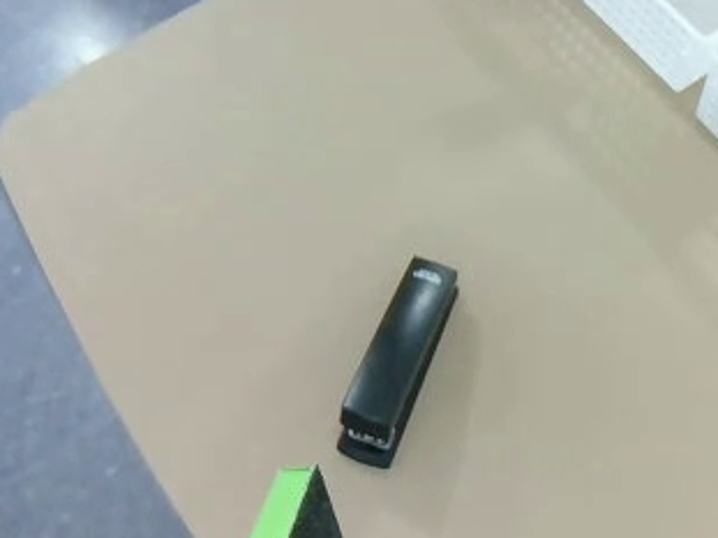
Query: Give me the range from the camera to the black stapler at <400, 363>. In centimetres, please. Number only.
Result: 44.7
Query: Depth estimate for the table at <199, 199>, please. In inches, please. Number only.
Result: 21.7
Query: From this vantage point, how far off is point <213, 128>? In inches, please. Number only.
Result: 22.7
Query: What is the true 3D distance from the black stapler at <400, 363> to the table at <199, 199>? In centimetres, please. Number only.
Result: 19.2
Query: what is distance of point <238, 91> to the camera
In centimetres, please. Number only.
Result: 58.7
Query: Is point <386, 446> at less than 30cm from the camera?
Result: no
